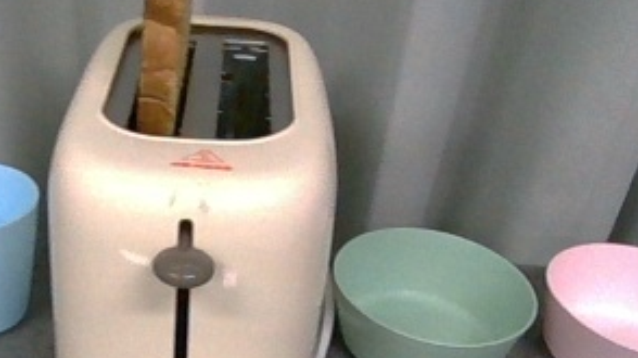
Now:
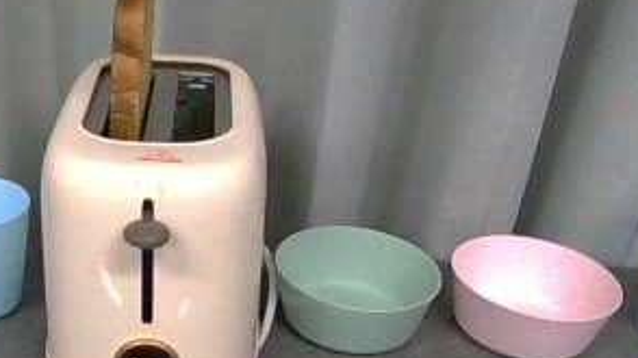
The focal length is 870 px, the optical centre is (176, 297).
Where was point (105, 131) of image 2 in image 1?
[132, 119]
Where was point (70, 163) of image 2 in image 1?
[88, 167]
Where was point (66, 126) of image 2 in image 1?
[82, 115]
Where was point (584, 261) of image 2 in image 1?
out of view
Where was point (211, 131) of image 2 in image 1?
[265, 119]
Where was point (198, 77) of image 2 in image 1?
[248, 45]
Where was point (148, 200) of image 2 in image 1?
[187, 221]
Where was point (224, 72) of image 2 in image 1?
[280, 42]
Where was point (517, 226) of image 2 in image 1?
[618, 225]
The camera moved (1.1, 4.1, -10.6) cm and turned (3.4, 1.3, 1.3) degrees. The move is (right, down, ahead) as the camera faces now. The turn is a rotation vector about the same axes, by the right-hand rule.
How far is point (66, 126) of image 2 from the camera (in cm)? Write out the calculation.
In image 1: (82, 115)
Lens distortion: small
Without the rotation = (82, 115) rotated by (-3.4, -1.3, -1.3) degrees = (60, 170)
Shift in y = 170 − 126 = 44 px
Pixels from centre = 170 − 297 = -127 px
Depth = (focal length × move down − pixels from centre × move ahead) / shift = (870 × 4.1 − (-127) × (-10.6)) / 44 = (3567 − 1346.2) / 44 = 2220.8 / 44 = 50.5 cm
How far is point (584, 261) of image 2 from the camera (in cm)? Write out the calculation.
In image 1: out of view, so can't triangulate
Depth ≈ 65.5 cm
